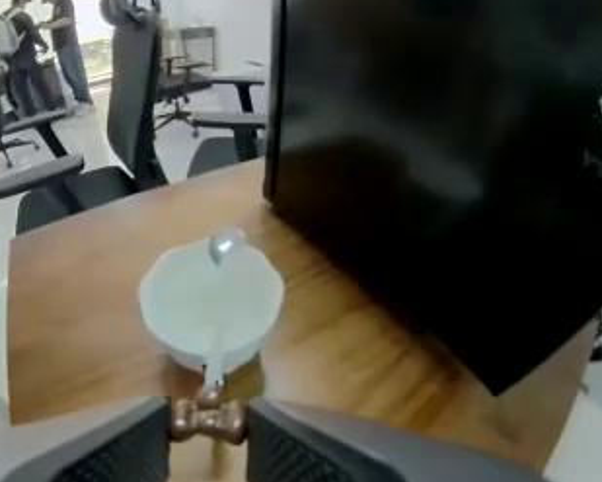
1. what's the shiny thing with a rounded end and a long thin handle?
It's a spoon.
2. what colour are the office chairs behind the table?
The office chairs are black.
3. Is the spoon @ (226, 246) less than 45 centimeters from the camera?
yep
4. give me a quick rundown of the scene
A gripper is over a wooden table, with a white bowl and a spoon in front of it and a big black panel standing to the right. Behind the table are some office chairs, and a couple of people are standing near a bright window at the top left.
